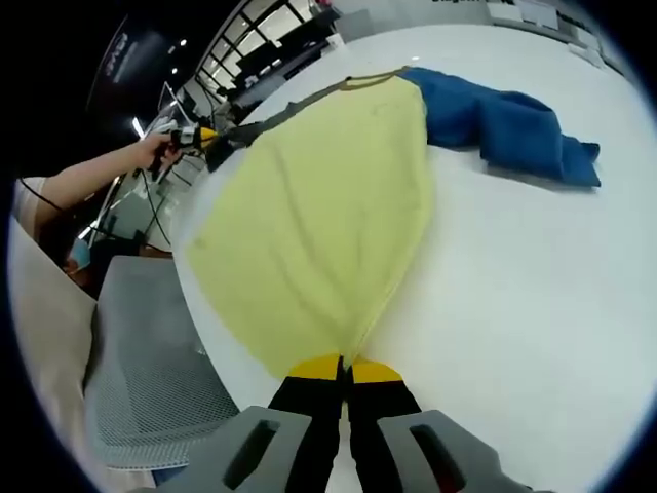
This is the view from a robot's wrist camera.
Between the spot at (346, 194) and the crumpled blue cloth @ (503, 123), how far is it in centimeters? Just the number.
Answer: 14.1
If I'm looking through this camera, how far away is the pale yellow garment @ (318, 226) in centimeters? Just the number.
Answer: 17.6
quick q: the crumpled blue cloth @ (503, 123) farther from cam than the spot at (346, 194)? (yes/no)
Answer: no
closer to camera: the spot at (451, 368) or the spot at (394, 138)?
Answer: spot at (451, 368)
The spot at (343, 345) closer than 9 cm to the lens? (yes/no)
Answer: no
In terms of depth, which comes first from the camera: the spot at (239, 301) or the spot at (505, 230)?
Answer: spot at (505, 230)
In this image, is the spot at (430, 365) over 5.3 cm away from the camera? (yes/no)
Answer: yes
